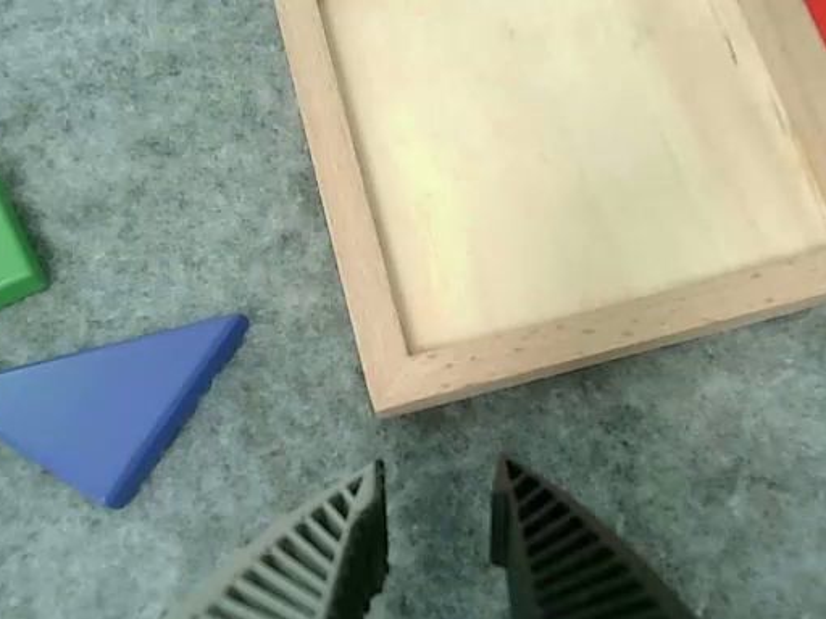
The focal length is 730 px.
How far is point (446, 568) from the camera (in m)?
0.149
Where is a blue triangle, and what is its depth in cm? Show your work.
Location: (95, 415)
Edge pixels: (95, 348), (132, 495)
Span in the image = √((132 - 95)² + (495 - 348)²) = 152 px
True span ≈ 3.2 cm
Depth = focal length · true span / span in the image = 730 · 3.2 / 152 = 15.4 cm
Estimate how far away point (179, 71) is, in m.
0.182
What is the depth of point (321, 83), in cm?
17.2
